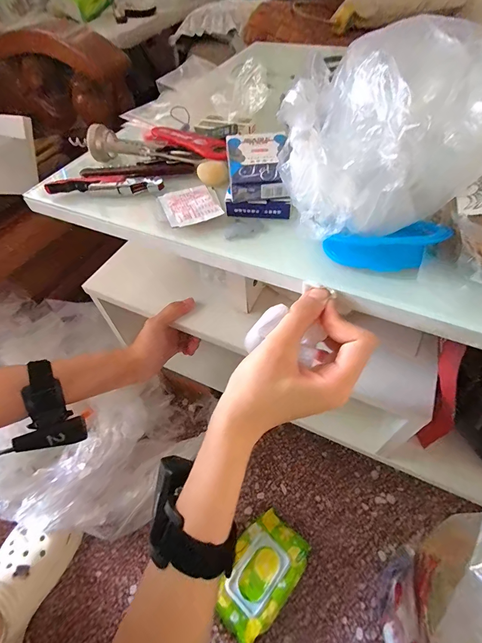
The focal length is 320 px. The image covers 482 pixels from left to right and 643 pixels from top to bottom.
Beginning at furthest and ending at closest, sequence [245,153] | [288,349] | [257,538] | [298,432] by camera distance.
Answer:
[298,432] > [257,538] > [245,153] > [288,349]

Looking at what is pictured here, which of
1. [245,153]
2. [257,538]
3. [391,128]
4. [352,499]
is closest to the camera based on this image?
[391,128]

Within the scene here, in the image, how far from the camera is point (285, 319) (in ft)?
0.75

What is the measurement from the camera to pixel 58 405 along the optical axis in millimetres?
358

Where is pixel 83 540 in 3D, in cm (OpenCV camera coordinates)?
(-28.6, 39.8, 58.2)

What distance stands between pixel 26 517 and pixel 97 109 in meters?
0.83

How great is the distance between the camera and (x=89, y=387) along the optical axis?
1.244 feet

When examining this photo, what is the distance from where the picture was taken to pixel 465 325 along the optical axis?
21.3cm

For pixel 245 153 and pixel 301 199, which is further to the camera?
pixel 245 153

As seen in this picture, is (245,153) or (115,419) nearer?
(245,153)

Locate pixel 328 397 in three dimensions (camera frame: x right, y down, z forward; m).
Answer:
(0.060, 0.053, 0.221)

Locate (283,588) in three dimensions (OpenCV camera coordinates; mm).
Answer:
(66, 410, 490)

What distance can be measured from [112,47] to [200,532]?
84.7cm

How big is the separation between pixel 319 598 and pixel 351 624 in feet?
0.18

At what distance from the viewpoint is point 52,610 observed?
0.53 m

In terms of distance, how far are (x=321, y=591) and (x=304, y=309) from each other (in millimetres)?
544

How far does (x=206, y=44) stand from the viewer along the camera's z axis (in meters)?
0.98

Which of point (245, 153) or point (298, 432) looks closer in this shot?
point (245, 153)

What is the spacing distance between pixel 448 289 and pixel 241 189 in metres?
0.18

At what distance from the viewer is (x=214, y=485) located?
22.1 centimetres

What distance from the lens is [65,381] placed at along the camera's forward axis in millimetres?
359

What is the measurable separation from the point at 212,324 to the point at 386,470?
46.8 cm

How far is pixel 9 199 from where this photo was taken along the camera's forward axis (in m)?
0.62
